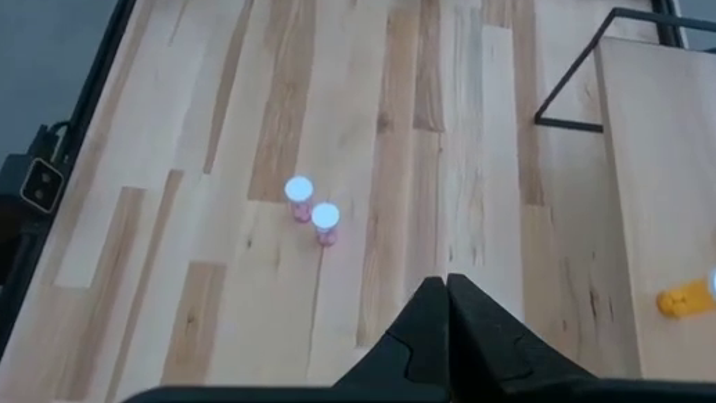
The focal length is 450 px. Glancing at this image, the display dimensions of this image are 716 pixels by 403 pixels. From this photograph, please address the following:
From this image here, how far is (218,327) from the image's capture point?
44.6 centimetres

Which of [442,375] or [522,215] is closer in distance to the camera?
[442,375]

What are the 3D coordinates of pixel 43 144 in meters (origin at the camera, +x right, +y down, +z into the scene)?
(-0.315, -0.056, 0.479)

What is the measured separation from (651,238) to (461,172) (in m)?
0.23

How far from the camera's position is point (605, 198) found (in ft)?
1.71

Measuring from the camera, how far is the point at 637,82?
0.41 metres

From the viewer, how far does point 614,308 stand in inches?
18.36

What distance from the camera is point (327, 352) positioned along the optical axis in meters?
0.44

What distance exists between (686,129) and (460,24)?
1.090 ft

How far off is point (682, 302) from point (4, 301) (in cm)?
58.8

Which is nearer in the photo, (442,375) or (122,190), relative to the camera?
(442,375)

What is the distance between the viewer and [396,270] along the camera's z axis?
0.47 meters

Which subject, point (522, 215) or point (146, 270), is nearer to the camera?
point (146, 270)

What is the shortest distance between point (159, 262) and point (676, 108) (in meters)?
0.52

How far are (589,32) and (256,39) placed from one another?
18.22 inches

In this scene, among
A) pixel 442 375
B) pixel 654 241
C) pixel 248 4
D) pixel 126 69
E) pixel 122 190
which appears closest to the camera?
pixel 442 375

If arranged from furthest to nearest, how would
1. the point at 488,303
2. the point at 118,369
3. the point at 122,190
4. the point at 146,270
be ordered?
the point at 122,190 → the point at 146,270 → the point at 118,369 → the point at 488,303

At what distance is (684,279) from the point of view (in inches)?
12.96

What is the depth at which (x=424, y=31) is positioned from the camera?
60.9 cm

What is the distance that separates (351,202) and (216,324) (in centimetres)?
18.6

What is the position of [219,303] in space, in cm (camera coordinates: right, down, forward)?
(-13.6, 10.2, 45.5)

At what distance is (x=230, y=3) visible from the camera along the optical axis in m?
0.61

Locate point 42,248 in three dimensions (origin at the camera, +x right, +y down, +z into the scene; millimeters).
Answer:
(-312, 48, 470)
